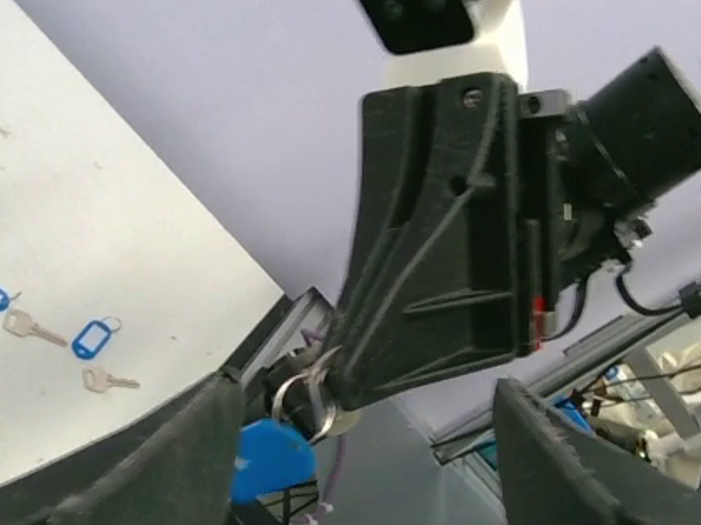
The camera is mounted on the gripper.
Less than 200mm between the lens and the spot at pixel [635, 464]? (yes/no) -> yes
Camera distance of the spot at pixel [87, 204]? -> Around 699mm.
Is the spot at pixel [418, 454] set back farther from the camera than the spot at pixel [196, 274]? (yes/no) -> yes
Can you estimate how far the spot at pixel [87, 204] is from the spot at pixel [294, 17]? -> Estimated: 321mm.
which is nearer, the spot at pixel [398, 190] or the spot at pixel [319, 199] -> Looks like the spot at pixel [398, 190].
Tell me the distance from the viewpoint to the spot at pixel [294, 17]. -> That's 794mm.
how far apart the spot at pixel [319, 199] and the spot at pixel [398, 190] -> Close to 644mm.
